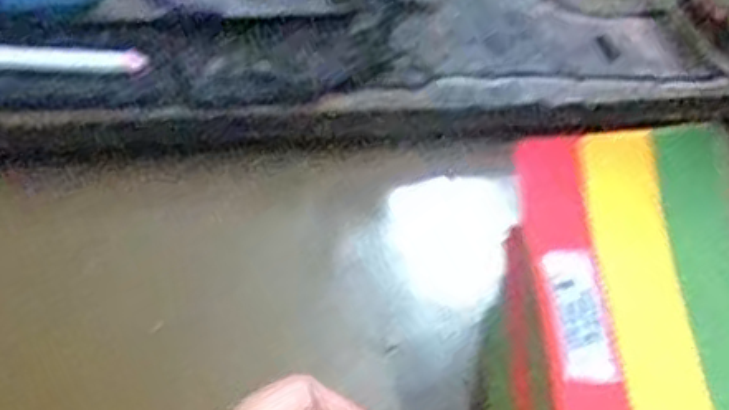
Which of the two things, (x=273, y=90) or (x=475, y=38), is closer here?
(x=273, y=90)

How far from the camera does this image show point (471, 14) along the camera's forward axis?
0.597 m

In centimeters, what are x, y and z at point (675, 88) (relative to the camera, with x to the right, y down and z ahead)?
(17.5, -6.5, 57.2)

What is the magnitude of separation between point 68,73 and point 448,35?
0.214 meters

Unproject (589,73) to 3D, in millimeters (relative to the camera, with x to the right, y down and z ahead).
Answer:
(126, -73, 569)

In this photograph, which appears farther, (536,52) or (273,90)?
(536,52)

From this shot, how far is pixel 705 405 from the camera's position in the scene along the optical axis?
334mm

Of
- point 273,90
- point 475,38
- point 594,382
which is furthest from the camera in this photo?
point 475,38

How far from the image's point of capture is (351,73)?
0.519 metres

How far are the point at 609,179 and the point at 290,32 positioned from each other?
0.198 metres

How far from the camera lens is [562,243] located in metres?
0.379

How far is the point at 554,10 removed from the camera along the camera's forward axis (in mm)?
615

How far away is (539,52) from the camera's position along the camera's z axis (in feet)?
1.898

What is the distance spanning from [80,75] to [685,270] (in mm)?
292

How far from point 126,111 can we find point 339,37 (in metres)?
0.116

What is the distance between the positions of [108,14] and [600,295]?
28.2cm

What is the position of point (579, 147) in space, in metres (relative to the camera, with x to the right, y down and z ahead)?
(0.087, -0.023, 0.409)

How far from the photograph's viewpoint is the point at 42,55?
47.7 centimetres

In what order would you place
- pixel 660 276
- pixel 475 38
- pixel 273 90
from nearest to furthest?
pixel 660 276, pixel 273 90, pixel 475 38

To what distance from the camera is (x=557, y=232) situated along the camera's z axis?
38.2 centimetres

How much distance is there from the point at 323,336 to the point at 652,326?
23.6 cm

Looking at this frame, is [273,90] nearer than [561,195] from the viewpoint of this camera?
No

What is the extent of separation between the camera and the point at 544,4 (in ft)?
2.024
